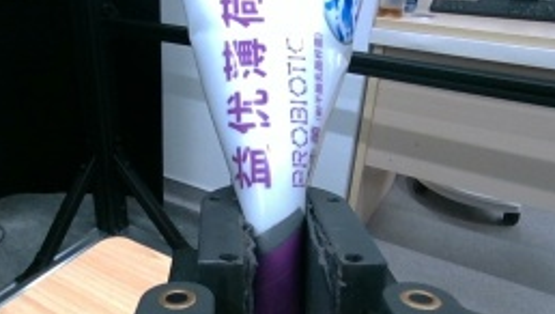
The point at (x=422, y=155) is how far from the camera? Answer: 1.31m
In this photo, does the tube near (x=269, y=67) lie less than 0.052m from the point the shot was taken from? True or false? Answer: false
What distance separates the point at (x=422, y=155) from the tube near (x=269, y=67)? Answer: 1.29m
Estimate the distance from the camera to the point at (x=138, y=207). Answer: 1.53m
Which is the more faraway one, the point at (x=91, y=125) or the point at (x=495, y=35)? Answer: the point at (x=91, y=125)
